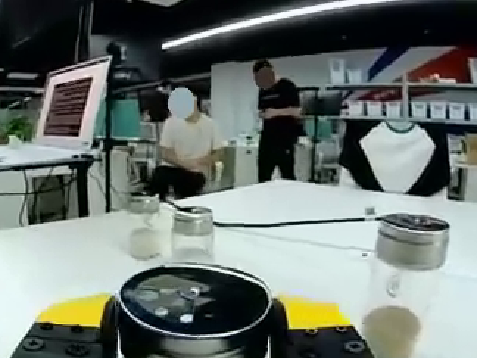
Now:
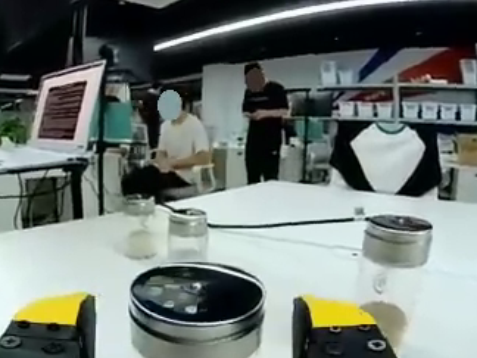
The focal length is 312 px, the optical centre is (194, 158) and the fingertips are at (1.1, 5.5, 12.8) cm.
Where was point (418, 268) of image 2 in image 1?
[435, 271]
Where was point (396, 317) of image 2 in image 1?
[410, 322]
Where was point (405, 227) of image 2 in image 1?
[421, 227]
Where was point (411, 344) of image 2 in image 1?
[424, 350]
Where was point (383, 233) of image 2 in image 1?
[398, 233]
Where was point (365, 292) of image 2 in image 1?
[378, 295]
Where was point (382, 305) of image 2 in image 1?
[396, 310]
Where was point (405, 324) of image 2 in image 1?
[419, 330]
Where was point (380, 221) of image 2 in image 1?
[394, 221]
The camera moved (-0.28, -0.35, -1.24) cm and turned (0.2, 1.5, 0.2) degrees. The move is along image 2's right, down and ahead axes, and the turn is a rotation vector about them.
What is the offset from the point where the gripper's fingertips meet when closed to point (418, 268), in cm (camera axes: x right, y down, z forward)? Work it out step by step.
Match in image 1: (435, 271)
Lens distortion: too large to triangulate
Depth ≈ 16.2 cm
Right of the camera ≈ 15.3 cm
Down from the camera ≈ 7.5 cm
From the fingertips = (right, down, depth) - fingertips = (15.3, 7.5, 16.2) - (1.1, 5.5, 12.8) = (14.2, 2.0, 3.4) cm
Would the fingertips close on that exact spot? no
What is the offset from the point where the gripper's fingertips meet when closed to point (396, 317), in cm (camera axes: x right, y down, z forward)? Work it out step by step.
Match in image 1: (410, 322)
Lens distortion: too large to triangulate
Depth ≈ 16.6 cm
Right of the camera ≈ 14.4 cm
Down from the camera ≈ 11.3 cm
From the fingertips = (right, down, depth) - fingertips = (14.4, 11.3, 16.6) - (1.1, 5.5, 12.8) = (13.3, 5.8, 3.8) cm
Would the fingertips close on that exact spot? no
